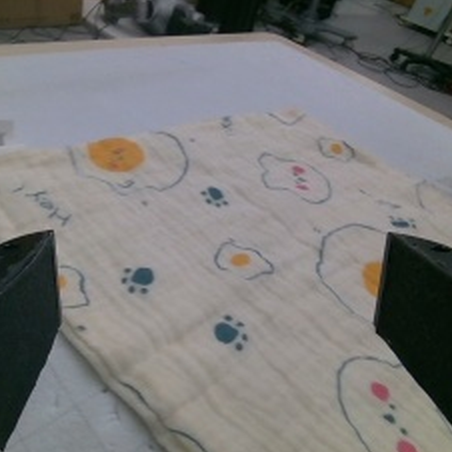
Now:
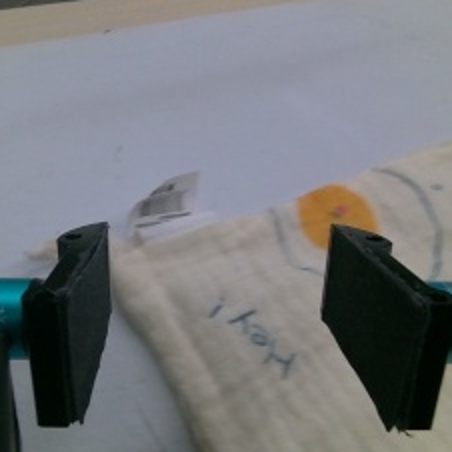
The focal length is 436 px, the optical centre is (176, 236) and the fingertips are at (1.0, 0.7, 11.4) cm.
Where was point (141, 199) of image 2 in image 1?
out of view
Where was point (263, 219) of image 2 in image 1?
[61, 151]
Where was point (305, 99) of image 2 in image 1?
[107, 94]
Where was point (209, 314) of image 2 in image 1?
[12, 191]
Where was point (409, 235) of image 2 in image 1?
[166, 162]
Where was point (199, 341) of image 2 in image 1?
[3, 204]
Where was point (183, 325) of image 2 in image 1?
out of view
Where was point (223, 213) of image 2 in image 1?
[31, 145]
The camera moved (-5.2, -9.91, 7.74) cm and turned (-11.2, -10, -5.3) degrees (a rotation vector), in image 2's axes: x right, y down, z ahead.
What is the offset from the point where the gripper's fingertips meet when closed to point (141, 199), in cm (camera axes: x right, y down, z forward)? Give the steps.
Same point in image 1: out of view, so can't triangulate
Depth by eye: about 17.7 cm
Right of the camera = (x - centre x) * depth / focal length = (141 - 176) * 17.7 / 436 = -1.4 cm
Down from the camera = (y - centre y) * depth / focal length = (199 - 236) * 17.7 / 436 = -1.5 cm
From the fingertips = (right, down, depth) - fingertips = (-1.4, -1.5, 17.7) - (1.0, 0.7, 11.4) = (-2.4, -2.2, 6.3) cm
Is that point where the fingertips would close? no
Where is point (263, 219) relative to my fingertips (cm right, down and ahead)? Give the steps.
Same point in image 1: (61, 151)
Lens distortion: small
Corrected for the turn = (61, 151) rotated by (11.2, 10, 5.3) degrees = (148, 54)
Disparity in y = 54 - 219 = -165 px
Pixels from centre = 54 - 236 = -182 px
Depth = (focal length * move down - pixels from centre * move ahead) / disparity = (436 * (-9.91) - (-182) * 7.74) / (-165) = (-4320.76 - (-1408.68)) / (-165) = -2912.08 / (-165) = 17.6 cm
Right of the camera = (x - centre x) * depth / focal length = (263 - 176) * 17.6 / 436 = 3.5 cm
Down from the camera = (y - centre y) * depth / focal length = (219 - 236) * 17.6 / 436 = -0.7 cm
From the fingertips = (right, down, depth) - fingertips = (3.5, -0.7, 17.6) - (1.0, 0.7, 11.4) = (2.5, -1.4, 6.2) cm
Is that point where the fingertips would close? no
